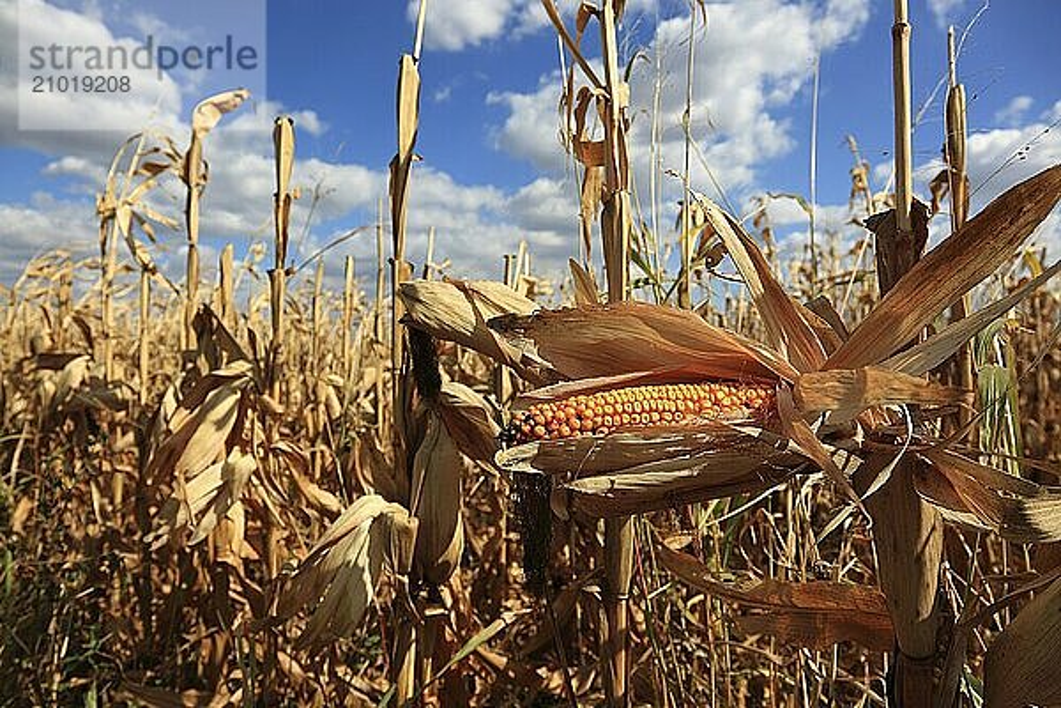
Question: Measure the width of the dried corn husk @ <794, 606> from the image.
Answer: around 43 mm

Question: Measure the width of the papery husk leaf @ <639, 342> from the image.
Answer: around 46 mm

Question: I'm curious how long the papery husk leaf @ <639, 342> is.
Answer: around 209 mm

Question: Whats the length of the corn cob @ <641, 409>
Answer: around 172 mm

